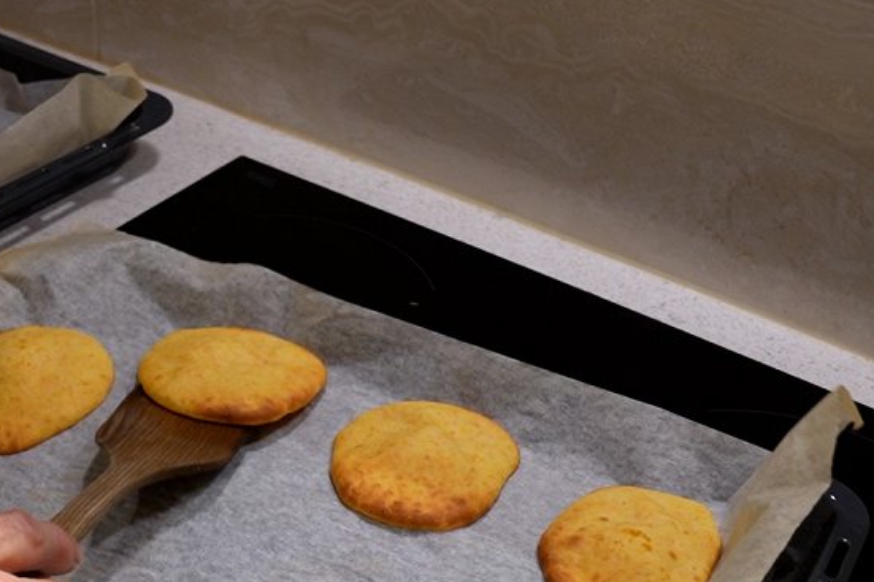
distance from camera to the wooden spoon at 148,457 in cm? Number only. 70.0
